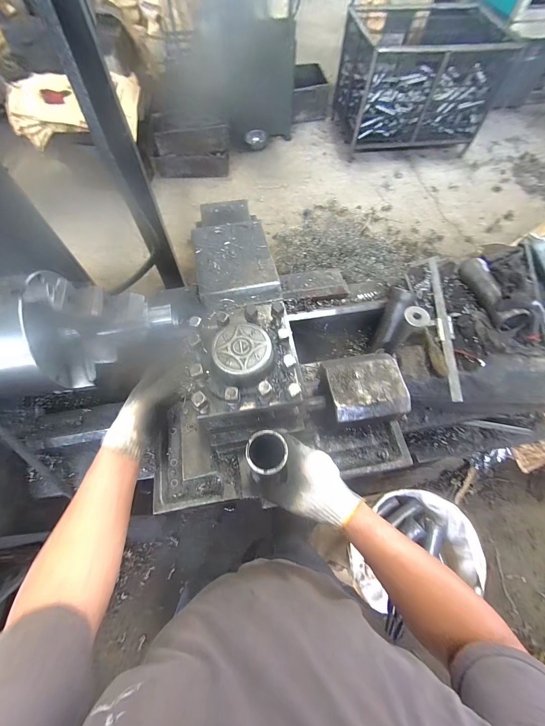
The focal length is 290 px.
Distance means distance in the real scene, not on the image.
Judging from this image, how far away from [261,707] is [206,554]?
1210mm

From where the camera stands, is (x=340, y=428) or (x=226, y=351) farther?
(x=340, y=428)

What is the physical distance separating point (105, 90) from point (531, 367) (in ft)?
3.702

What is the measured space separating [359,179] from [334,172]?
0.202 m

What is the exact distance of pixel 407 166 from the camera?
2294mm

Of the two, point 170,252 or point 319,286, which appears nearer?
point 319,286

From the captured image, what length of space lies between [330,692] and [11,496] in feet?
2.102

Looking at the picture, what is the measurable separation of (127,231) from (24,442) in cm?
199.6

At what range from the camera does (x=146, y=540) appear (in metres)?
1.174

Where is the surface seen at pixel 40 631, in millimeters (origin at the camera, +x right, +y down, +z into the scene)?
(-214, 247, 264)

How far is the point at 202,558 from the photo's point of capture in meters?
1.215

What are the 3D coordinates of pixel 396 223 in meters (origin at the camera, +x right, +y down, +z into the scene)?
(0.874, -0.981, 2.019)

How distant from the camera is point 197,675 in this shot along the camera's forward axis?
0.225 m

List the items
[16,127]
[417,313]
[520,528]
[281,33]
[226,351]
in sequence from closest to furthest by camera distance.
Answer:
[226,351], [417,313], [520,528], [16,127], [281,33]

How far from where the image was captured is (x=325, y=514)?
0.366 metres

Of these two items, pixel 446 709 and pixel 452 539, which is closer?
pixel 446 709

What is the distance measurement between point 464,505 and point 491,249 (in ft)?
3.687

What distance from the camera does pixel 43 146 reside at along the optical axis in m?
1.764

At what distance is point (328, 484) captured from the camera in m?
0.390

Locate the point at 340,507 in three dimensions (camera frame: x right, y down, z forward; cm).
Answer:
(8.9, 18.8, 37.3)

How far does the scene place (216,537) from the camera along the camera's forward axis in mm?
1237

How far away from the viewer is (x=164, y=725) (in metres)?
0.190

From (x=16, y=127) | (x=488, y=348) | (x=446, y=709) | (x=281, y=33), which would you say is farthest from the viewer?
(x=281, y=33)
